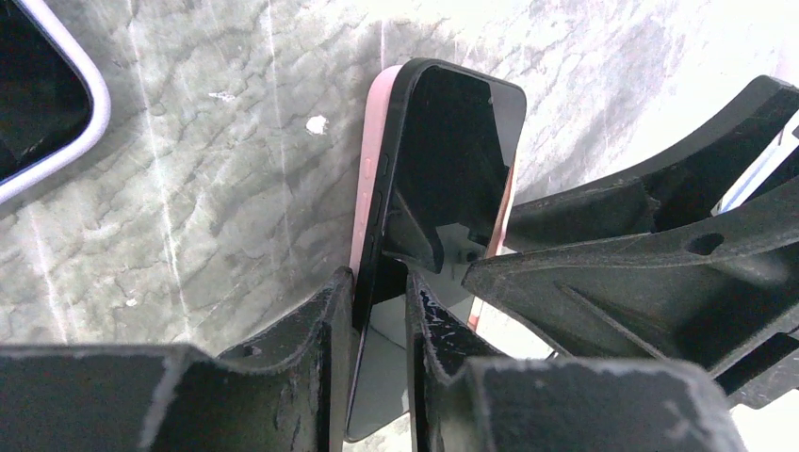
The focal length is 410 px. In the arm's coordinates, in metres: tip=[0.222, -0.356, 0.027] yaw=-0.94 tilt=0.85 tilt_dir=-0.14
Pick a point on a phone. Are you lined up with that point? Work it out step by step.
Phone: pixel (54, 91)
Spot straight below the gripper: (381, 276)
Gap right in the picture ≈ -0.081 m
Gap up in the picture ≈ 0.063 m
Picture right, in the arm's axes = (cos(yaw), sin(yaw)) = (cos(-0.94), sin(-0.94)) = (0.590, -0.808)
Picture up, in the arm's axes = (-sin(yaw), cos(yaw)) = (0.808, 0.590)
Move = gap right × picture right + gap up × picture up = -0.081 × (0.590, -0.808) + 0.063 × (0.808, 0.590) = (0.003, 0.103) m
Goal = tip + move = (0.222, -0.356) + (0.003, 0.103) = (0.225, -0.253) m
Length of the move = √(0.003² + 0.103²) = 0.103 m
Lined up (within 0.02 m)? 0.103 ≥ 0.02, so no
